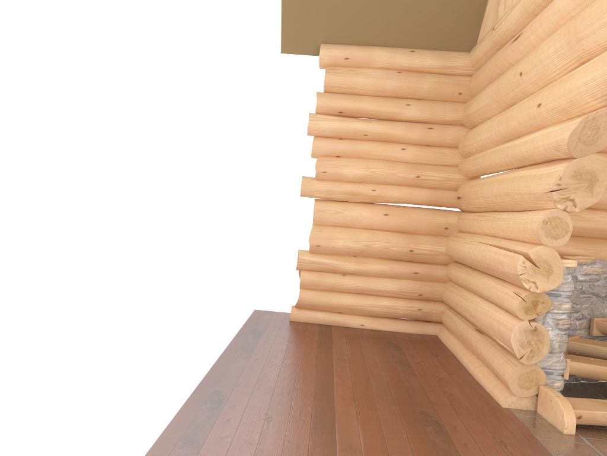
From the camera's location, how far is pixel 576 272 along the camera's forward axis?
6.20 m

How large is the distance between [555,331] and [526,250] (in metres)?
0.86

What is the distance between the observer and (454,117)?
804 cm

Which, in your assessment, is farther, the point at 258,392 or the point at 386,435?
the point at 258,392

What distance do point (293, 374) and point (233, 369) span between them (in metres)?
0.65

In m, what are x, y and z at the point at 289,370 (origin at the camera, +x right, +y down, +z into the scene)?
(-0.15, 1.57, 5.81)

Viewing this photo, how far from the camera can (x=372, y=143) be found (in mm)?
8185

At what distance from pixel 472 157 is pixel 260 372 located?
14.1ft

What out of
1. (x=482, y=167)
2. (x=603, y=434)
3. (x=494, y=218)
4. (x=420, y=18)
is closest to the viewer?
(x=603, y=434)

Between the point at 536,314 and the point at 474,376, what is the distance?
1.35 m

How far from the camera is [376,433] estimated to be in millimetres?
4301

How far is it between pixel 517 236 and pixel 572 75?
6.07ft

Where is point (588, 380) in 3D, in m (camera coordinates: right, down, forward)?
(3.43, 1.84, 6.33)

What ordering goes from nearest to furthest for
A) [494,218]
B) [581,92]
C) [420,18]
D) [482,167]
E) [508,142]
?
[581,92]
[508,142]
[494,218]
[482,167]
[420,18]

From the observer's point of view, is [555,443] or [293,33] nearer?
[555,443]

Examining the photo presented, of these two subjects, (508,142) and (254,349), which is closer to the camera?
(508,142)

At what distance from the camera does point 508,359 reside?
17.8 feet

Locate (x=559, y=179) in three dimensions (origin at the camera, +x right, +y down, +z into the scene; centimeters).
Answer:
(229, -44, 470)

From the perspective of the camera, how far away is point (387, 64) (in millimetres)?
8083

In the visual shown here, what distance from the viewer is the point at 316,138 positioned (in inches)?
325

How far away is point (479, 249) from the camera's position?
6.30 meters

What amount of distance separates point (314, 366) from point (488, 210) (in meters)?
3.07

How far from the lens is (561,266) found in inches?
199
